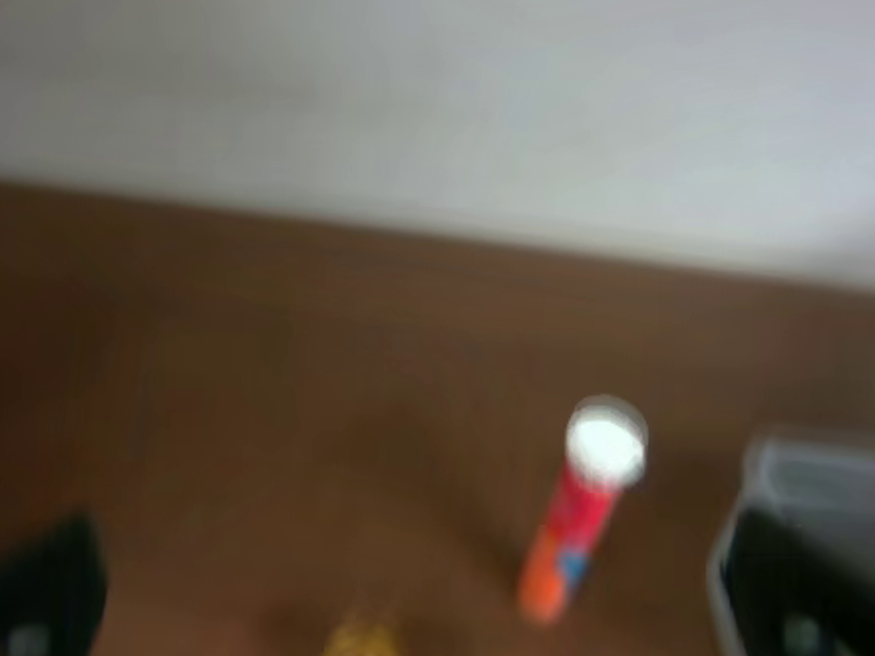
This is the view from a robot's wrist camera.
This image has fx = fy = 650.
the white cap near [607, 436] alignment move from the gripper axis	Right: 3 inches, down: 4 inches
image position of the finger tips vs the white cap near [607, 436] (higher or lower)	Lower
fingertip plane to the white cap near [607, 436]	6 inches
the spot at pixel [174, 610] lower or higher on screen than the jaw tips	Lower
